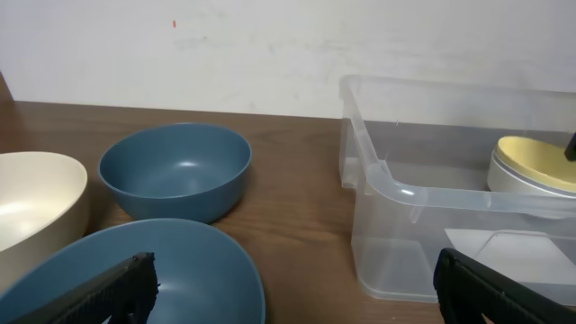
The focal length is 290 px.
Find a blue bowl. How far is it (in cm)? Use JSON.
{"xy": [173, 169], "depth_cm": 40.1}
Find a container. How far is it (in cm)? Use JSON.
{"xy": [425, 127], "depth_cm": 43.9}
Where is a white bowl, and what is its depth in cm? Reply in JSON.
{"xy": [42, 175], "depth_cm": 33.2}
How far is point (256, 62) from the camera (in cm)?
54.8
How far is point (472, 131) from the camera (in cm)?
44.1
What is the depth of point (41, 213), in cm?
33.1
